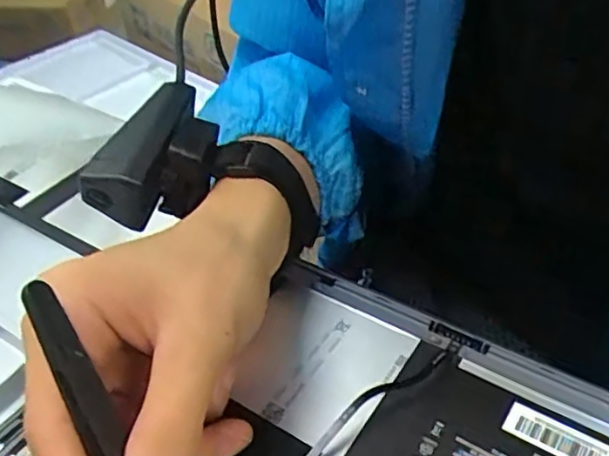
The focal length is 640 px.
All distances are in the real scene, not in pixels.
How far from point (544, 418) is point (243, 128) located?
19.0 cm

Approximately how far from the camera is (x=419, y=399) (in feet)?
0.86

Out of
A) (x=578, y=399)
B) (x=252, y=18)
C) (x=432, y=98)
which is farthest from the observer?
(x=252, y=18)

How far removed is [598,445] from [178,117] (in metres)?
0.22

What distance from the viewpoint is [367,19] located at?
0.857 feet

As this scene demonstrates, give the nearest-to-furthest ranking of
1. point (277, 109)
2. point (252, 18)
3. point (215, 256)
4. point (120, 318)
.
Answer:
point (120, 318) → point (215, 256) → point (277, 109) → point (252, 18)

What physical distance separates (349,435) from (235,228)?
9.4 cm

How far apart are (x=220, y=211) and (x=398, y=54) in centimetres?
10.1

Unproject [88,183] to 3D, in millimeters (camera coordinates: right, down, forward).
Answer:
(-91, -19, 266)

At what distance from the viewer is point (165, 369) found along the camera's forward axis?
198mm

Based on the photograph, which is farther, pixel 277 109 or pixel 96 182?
pixel 277 109

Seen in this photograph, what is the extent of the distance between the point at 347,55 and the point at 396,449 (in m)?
0.17

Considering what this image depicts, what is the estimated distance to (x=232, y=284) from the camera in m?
0.22

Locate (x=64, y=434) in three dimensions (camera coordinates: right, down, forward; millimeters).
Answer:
(-72, 62, 190)

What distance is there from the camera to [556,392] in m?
0.26

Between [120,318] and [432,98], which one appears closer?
[120,318]

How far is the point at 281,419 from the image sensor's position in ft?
0.85

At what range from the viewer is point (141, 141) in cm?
27.8

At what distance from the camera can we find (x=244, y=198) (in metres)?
0.27

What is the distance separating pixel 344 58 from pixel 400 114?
40mm

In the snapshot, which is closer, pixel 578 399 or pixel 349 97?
pixel 578 399

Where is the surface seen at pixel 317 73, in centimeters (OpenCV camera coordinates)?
(0.7, -8.4, 34.5)

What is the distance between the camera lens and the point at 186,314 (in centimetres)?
21.1
